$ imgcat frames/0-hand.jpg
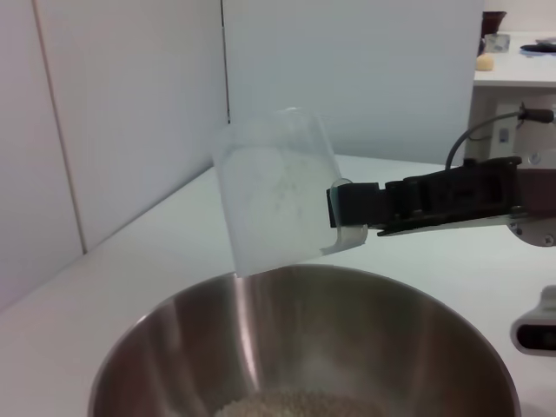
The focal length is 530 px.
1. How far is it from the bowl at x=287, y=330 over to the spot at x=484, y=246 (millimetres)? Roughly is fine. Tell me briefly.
Somewhere around 293 millimeters.
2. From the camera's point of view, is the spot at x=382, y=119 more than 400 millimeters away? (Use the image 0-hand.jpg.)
Yep
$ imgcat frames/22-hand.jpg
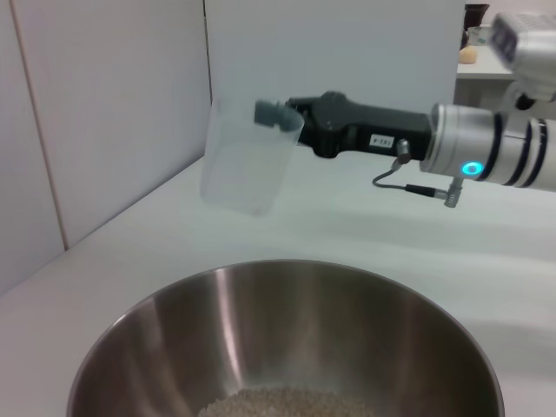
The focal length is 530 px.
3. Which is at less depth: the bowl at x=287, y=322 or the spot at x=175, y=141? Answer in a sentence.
That would be the bowl at x=287, y=322.
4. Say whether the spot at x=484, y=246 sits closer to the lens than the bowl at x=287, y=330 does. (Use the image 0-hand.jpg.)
Nope
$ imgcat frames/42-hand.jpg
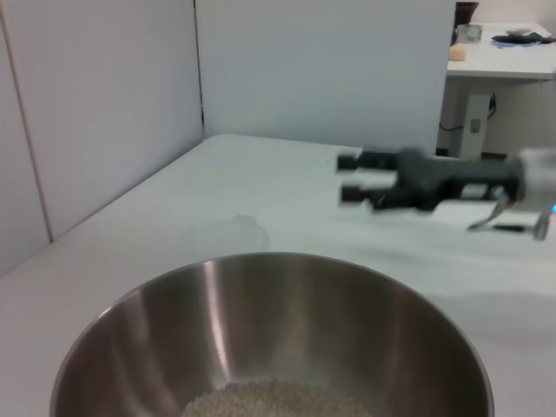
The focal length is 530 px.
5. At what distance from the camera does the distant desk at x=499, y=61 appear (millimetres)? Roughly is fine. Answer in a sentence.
Its depth is about 1616 millimeters.
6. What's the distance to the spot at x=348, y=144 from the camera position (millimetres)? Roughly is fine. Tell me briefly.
Maybe 869 millimeters.
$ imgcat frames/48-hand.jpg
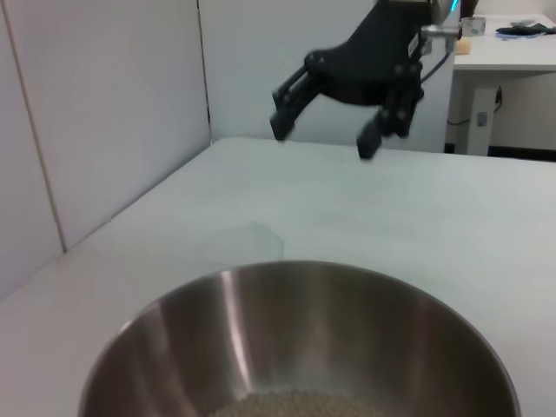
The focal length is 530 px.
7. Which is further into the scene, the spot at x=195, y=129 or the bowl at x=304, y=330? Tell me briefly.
the spot at x=195, y=129
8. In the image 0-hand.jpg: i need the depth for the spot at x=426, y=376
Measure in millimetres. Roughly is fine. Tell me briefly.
Looks like 337 millimeters.
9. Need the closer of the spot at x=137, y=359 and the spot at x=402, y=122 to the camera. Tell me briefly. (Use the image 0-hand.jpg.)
The spot at x=137, y=359, it seems.
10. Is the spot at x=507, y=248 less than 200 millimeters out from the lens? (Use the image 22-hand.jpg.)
Nope
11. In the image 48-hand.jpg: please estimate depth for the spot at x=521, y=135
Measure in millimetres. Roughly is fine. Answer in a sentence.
That's 1923 millimeters.
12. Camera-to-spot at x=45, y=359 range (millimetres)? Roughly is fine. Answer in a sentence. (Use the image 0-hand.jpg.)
That's 438 millimeters.
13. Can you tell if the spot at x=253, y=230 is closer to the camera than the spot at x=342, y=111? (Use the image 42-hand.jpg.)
Yep
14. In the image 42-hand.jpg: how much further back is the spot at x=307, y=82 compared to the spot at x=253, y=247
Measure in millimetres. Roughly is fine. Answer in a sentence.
It's 276 millimeters deeper.
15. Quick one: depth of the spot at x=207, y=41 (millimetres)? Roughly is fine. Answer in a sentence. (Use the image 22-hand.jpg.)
I'd say 837 millimeters.
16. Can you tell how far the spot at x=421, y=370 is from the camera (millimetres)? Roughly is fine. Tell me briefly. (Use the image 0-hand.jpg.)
Roughly 341 millimeters from the viewpoint.
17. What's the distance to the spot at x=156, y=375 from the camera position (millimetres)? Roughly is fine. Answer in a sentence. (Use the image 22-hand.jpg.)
The spot at x=156, y=375 sits about 338 millimeters away.
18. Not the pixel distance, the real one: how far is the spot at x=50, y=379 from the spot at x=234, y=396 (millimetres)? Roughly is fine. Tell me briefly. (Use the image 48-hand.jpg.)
Straight line: 149 millimeters.
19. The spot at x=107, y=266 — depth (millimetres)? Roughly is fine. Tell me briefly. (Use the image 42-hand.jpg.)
531 millimeters or so.
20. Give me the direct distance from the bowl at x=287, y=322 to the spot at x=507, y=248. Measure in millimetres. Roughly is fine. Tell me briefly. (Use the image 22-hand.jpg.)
Approximately 296 millimeters.
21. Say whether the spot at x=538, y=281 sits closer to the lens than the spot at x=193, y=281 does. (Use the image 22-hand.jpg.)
Nope
